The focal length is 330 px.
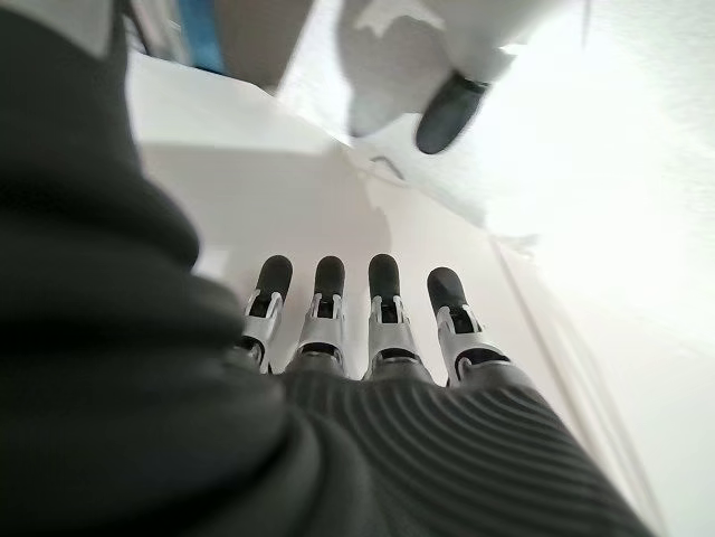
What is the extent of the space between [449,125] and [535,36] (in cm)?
14.1

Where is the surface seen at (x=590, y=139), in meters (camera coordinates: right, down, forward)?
(0.348, -0.175, 0.443)

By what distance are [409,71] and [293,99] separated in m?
0.185

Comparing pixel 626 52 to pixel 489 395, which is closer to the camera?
pixel 489 395

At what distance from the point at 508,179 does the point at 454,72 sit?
0.170 meters

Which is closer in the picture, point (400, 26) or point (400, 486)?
point (400, 486)

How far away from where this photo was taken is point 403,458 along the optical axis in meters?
0.059

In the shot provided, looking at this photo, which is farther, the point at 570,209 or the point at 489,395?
the point at 570,209

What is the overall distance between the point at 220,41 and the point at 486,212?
43.0 cm

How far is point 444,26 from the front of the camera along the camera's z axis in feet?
1.481

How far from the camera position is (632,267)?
0.472 m

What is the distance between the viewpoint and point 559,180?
0.468 meters

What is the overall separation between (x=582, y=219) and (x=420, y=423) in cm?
54.3

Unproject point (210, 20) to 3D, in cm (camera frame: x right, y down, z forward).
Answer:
(-13.0, -27.7, 37.0)

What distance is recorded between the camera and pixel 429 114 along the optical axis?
0.491m

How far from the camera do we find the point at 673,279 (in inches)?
18.09

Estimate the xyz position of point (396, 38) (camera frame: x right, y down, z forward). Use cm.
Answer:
(9.5, -32.7, 47.2)

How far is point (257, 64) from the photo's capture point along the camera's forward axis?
54.0 cm

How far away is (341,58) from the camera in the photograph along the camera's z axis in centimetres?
49.9

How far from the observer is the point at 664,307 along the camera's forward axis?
1.544ft

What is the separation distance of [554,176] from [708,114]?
0.588 feet
